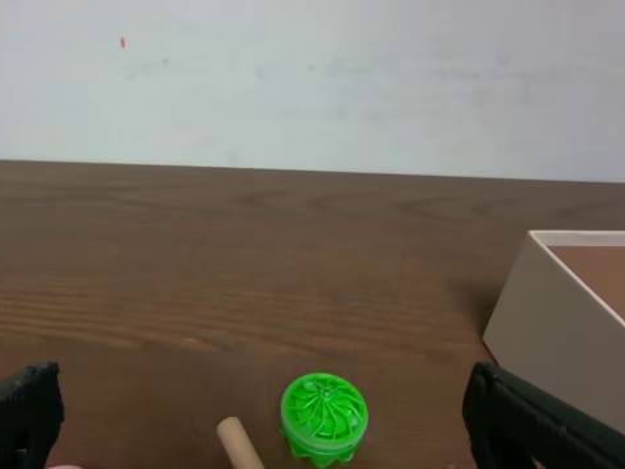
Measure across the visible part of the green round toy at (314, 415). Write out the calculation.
Real size ≈ 4.9 cm
Edges: (282, 401), (361, 436)
Size in the image = √((361 - 282)² + (436 - 401)²) = 86 px
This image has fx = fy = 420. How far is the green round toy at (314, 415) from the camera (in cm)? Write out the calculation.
Distance from the camera = focal length × real size / size in the image = 420 × 4.9 / 86 = 23.9 cm
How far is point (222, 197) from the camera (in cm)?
53.5
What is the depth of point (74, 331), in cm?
33.2
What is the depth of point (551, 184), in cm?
59.1
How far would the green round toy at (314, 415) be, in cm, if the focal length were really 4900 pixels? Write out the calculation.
Distance from the camera = focal length × real size / size in the image = 4900 × 4.9 / 86 = 279.2 cm
